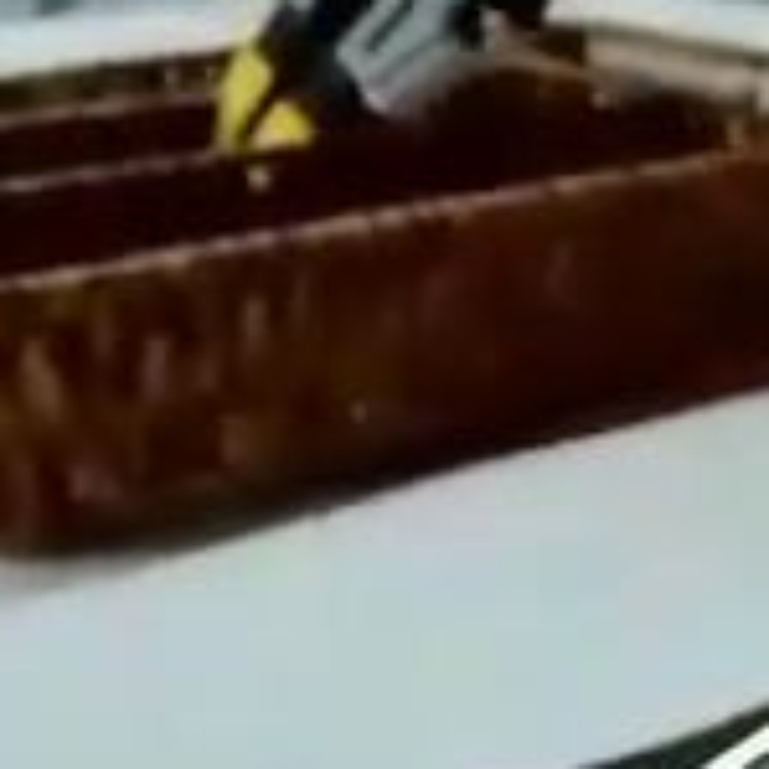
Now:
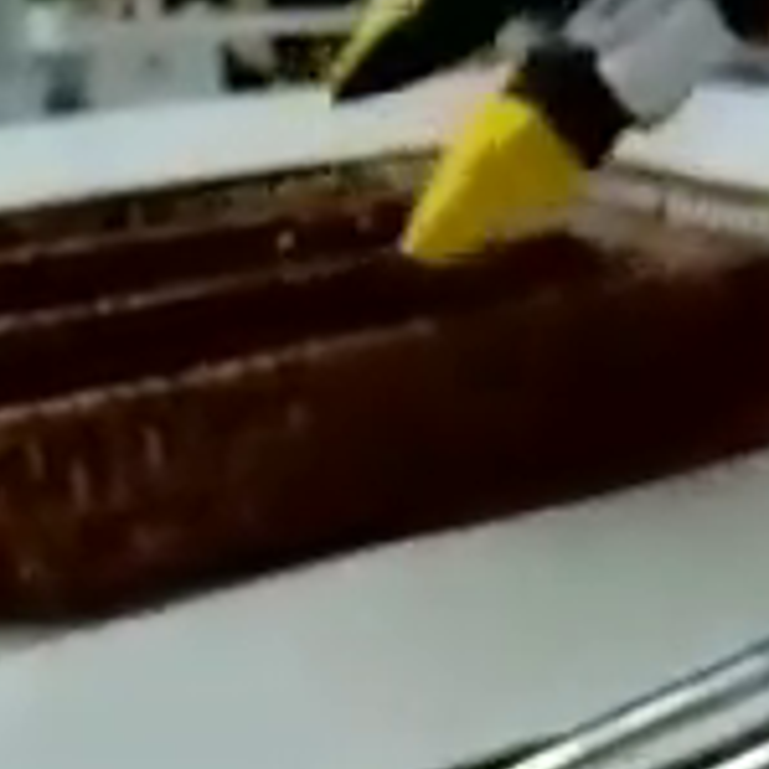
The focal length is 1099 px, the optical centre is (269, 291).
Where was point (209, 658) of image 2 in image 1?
[332, 594]
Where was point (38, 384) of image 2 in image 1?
[101, 245]
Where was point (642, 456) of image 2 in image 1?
out of view
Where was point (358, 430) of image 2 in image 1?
[499, 306]
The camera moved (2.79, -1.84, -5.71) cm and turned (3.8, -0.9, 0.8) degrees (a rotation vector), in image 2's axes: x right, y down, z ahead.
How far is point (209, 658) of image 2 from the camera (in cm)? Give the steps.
Same point in image 1: (332, 594)
Lens distortion: too large to triangulate
Estimated depth ≈ 23.4 cm
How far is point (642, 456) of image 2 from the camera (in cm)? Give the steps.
Same point in image 1: out of view, so can't triangulate
Estimated depth ≈ 31.0 cm
